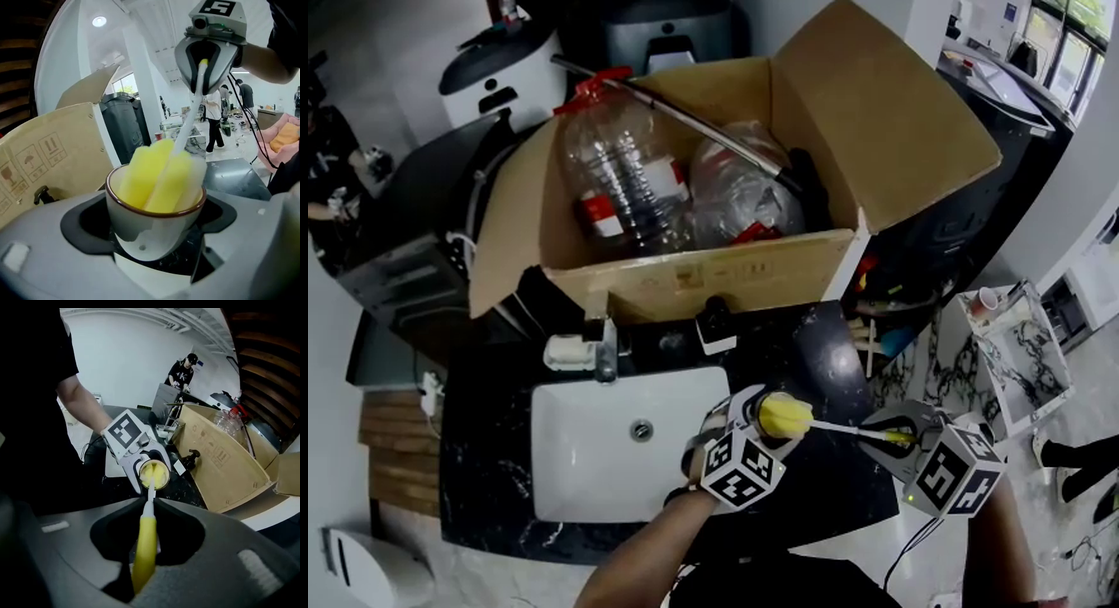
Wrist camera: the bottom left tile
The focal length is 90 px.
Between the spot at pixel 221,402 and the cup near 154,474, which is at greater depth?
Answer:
The spot at pixel 221,402.
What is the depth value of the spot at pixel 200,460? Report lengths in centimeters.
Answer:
35.8 cm.
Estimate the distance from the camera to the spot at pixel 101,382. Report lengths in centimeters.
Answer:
145.8 cm.
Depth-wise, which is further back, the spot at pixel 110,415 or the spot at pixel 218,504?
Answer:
The spot at pixel 110,415.
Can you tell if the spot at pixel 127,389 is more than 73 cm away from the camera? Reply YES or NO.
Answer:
YES.
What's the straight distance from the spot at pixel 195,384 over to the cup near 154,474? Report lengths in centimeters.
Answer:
296.9 cm.
